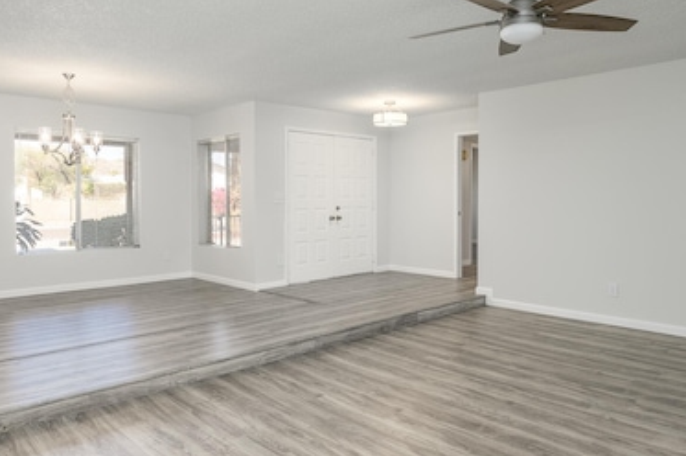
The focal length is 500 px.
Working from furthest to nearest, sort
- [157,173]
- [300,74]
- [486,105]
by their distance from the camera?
[157,173] → [486,105] → [300,74]

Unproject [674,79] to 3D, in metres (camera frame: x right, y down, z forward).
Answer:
(3.23, -1.45, 4.95)

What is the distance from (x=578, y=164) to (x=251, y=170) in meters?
4.02

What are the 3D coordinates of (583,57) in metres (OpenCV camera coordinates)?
(2.27, -1.61, 4.76)

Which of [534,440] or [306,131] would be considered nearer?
[534,440]

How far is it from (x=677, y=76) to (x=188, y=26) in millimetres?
4571

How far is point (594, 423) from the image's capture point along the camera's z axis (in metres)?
3.17

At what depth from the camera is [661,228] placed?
16.7 feet

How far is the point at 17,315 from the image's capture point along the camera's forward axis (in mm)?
5384

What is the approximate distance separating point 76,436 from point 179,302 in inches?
124

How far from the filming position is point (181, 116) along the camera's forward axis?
25.2 feet

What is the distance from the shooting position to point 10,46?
4.17 m

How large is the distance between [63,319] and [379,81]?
424 cm

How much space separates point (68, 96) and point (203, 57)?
2.64 metres

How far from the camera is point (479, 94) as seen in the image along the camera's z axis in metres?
6.35

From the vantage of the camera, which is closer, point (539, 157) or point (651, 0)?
point (651, 0)

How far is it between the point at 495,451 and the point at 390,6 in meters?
2.84

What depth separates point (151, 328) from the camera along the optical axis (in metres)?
4.87

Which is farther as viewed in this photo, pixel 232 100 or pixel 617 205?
pixel 232 100

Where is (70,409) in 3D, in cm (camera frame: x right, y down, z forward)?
(-175, 116, 323)

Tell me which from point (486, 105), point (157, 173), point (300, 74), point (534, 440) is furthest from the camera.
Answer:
point (157, 173)

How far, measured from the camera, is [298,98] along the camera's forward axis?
258 inches

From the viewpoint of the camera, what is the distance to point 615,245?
17.7ft
